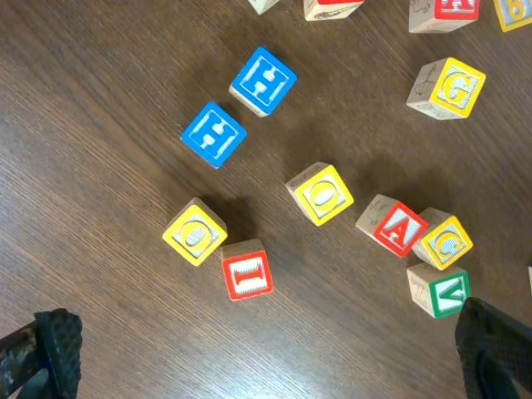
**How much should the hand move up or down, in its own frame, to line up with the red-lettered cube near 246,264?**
down: 7.0 centimeters

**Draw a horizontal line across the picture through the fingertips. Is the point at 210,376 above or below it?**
below

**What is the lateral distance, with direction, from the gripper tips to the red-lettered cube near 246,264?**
left: 0.7 centimeters

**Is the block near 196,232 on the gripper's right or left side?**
left

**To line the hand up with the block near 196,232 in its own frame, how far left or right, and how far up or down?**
left: 3.8 centimeters / down: 4.7 centimeters

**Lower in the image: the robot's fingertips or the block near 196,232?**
the robot's fingertips

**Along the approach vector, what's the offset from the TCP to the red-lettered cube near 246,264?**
12.3 centimeters

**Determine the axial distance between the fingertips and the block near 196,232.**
12.6 centimeters

